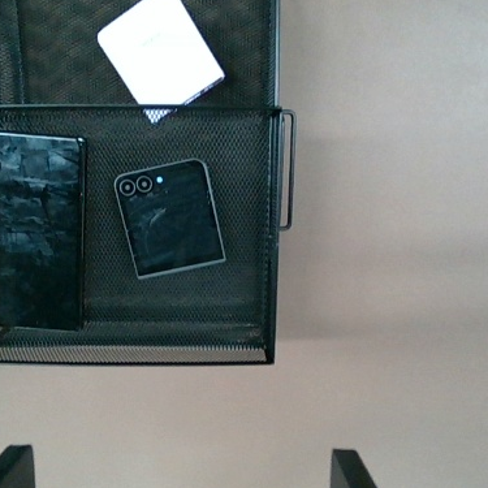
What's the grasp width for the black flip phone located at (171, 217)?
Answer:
7.0 cm
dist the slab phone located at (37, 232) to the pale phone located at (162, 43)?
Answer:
22.5 cm
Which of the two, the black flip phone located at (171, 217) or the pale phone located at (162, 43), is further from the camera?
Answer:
the pale phone
